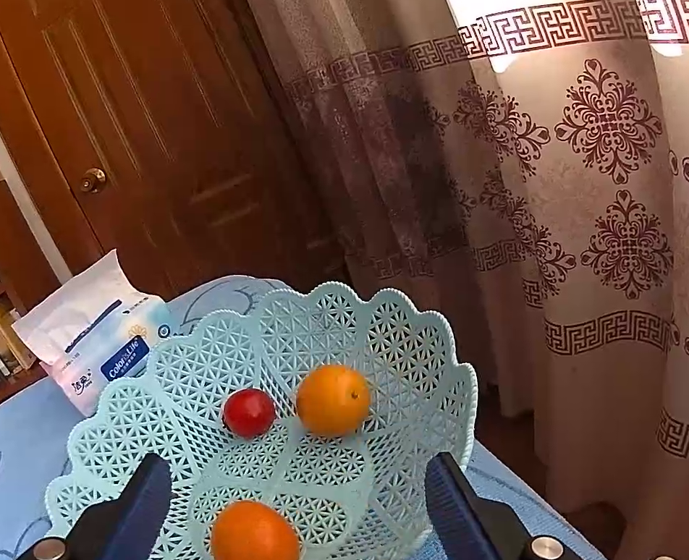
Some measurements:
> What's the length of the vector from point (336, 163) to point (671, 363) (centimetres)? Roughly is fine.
70 cm
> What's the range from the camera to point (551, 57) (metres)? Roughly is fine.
0.40 m
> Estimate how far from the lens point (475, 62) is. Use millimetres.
543 mm
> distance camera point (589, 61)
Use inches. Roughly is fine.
16 in
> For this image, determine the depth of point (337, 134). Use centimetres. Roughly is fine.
82 cm
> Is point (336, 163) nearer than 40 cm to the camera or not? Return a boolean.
False
